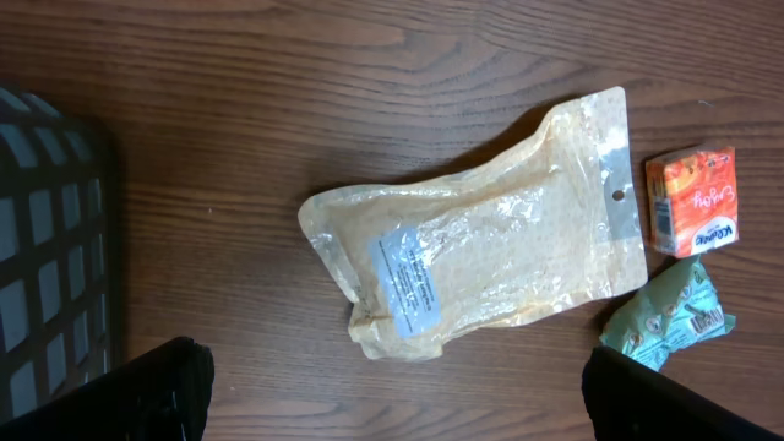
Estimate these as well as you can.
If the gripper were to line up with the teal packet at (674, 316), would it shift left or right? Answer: It's right for the teal packet at (674, 316).
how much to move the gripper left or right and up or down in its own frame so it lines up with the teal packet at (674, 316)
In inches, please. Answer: The gripper should go 8.4in right and 4.9in down.
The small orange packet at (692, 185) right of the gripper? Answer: yes
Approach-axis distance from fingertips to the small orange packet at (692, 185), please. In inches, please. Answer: Roughly 7.6in.
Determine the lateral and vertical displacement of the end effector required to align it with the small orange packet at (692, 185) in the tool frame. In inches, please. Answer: You'd move 8.4in right and 1.1in down.
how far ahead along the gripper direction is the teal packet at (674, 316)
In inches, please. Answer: Around 6.5in to go.
